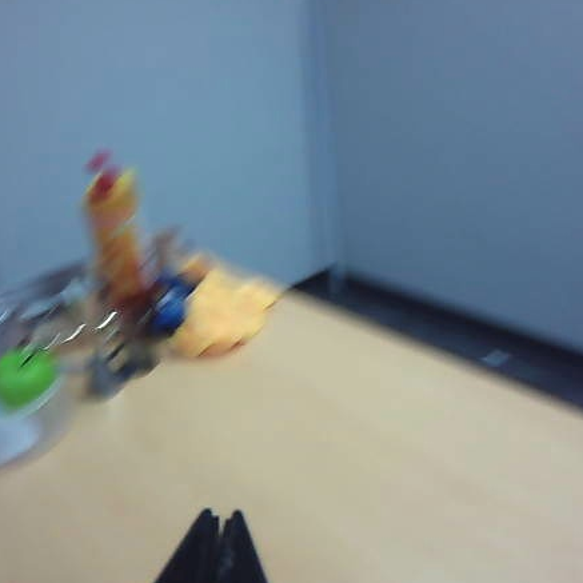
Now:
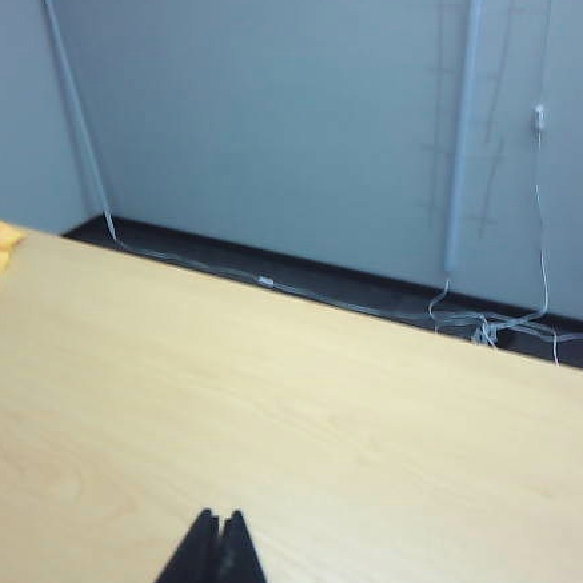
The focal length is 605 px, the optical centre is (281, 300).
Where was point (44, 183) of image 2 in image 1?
[280, 239]
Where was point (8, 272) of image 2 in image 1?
[260, 339]
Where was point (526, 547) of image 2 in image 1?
out of view
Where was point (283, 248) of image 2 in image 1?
[517, 327]
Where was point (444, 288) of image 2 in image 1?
out of view
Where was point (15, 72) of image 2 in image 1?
[270, 138]
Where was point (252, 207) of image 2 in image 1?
[486, 279]
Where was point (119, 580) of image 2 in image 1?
out of view
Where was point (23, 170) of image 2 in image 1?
[264, 226]
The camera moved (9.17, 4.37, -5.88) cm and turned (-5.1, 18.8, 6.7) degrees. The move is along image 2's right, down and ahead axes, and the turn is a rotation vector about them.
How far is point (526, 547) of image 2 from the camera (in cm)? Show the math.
Match in image 1: out of view, so can't triangulate
Depth by eye ≈ 51.0 cm
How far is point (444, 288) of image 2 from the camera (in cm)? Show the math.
Match in image 1: out of view, so can't triangulate
Depth by eye ≈ 230.4 cm
